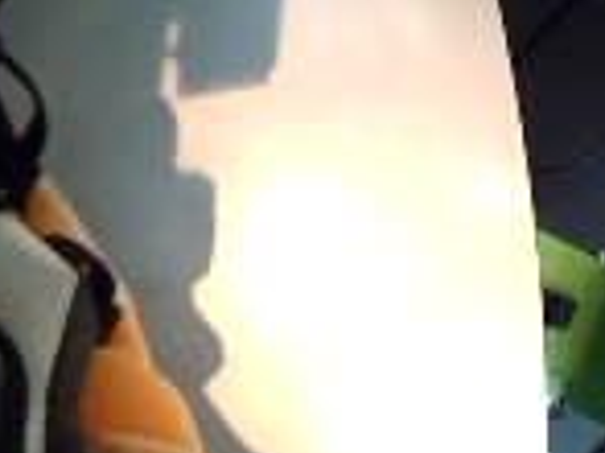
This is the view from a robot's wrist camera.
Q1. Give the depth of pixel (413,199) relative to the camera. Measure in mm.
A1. 135 mm.

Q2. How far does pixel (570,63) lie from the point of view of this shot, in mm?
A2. 931 mm.

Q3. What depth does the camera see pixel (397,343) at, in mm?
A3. 142 mm.

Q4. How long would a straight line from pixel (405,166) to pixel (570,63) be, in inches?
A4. 61.1 in.

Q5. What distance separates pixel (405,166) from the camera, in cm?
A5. 13.3 cm.

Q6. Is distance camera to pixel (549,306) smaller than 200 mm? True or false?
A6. False.

